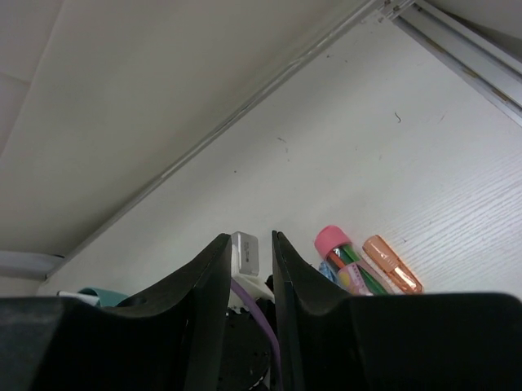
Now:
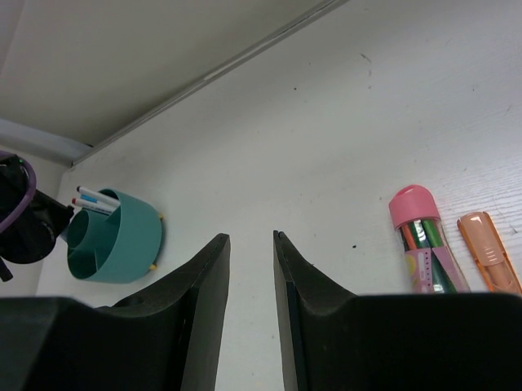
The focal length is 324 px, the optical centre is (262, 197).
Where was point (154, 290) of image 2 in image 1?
on the gripper
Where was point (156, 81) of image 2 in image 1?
[119, 186]
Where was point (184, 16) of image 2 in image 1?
[137, 133]
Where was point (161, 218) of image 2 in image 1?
hidden
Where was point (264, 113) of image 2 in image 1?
[213, 195]
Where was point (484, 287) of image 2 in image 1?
[397, 288]
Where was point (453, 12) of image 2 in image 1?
[331, 100]
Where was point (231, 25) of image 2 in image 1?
[175, 133]
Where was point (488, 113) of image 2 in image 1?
[367, 164]
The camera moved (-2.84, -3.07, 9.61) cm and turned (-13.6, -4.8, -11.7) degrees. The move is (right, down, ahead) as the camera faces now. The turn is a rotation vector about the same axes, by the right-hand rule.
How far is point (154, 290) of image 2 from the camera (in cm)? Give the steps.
In image 1: it moves with the camera, so can't triangulate
Estimated depth ≈ 8.3 cm
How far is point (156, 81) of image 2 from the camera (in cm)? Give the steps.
In image 1: (119, 186)
Lens distortion: small
Corrected for the turn = (119, 186) rotated by (13.6, 4.8, 11.7) degrees = (158, 82)
Disparity in x = 158 - 156 = 2 px, too small to triangulate
Estimated depth ≈ 67.8 cm
